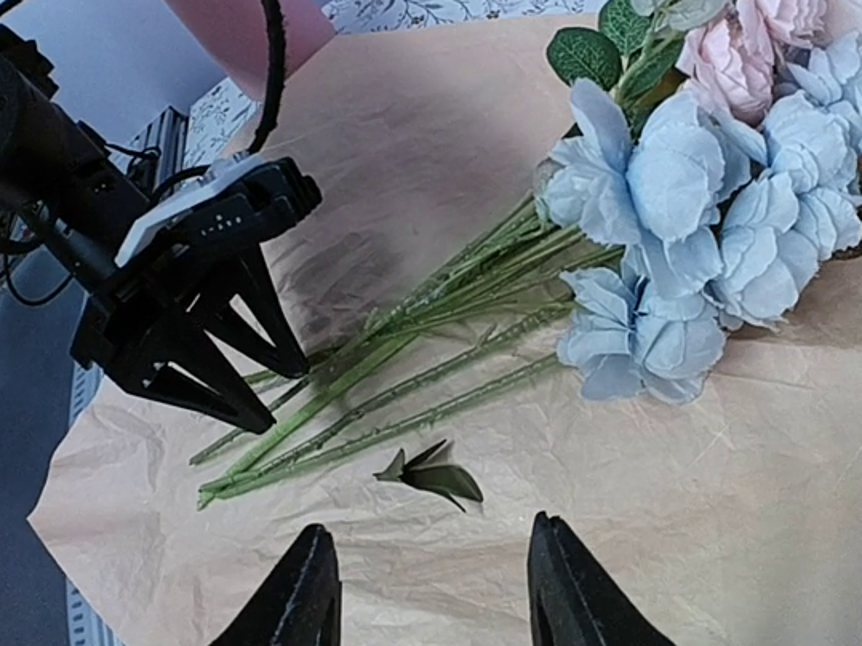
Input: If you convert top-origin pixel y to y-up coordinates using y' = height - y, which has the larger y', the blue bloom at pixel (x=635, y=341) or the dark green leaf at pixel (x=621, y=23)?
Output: the dark green leaf
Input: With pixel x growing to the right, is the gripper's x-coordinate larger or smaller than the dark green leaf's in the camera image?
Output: smaller
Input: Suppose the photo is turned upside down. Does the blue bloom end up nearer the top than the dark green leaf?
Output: yes
